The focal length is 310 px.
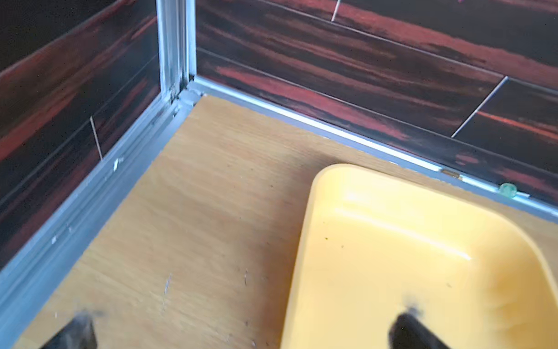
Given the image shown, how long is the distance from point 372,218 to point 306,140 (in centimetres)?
14.7

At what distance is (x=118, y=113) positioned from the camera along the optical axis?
0.428 meters

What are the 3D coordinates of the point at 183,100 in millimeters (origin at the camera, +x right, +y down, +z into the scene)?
(-170, -122, 515)

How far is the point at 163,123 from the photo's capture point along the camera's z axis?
1.543 feet

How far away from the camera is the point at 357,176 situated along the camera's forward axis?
384mm

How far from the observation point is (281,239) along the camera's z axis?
1.239ft

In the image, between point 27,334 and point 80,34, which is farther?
point 80,34

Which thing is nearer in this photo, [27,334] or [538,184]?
[27,334]

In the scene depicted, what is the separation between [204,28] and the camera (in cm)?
47.6

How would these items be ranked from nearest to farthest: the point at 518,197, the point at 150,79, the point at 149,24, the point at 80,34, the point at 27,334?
the point at 27,334, the point at 80,34, the point at 149,24, the point at 150,79, the point at 518,197

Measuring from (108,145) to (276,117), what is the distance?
268mm

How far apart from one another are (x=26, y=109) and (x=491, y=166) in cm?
61.8

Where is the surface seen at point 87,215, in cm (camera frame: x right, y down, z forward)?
(-23.7, 4.8, 35.1)

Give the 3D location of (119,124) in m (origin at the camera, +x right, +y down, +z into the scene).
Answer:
(-0.249, -0.073, 0.441)

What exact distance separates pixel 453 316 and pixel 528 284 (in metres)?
0.080

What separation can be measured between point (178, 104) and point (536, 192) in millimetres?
579

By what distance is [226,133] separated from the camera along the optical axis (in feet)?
1.509

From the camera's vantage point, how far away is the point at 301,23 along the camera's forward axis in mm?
431

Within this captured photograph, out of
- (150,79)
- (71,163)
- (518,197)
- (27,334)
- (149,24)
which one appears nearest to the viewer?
(27,334)

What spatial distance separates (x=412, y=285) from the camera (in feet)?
1.247

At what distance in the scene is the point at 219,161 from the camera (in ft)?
1.401

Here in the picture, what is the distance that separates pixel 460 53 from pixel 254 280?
357 millimetres

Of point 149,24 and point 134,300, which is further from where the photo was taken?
point 149,24
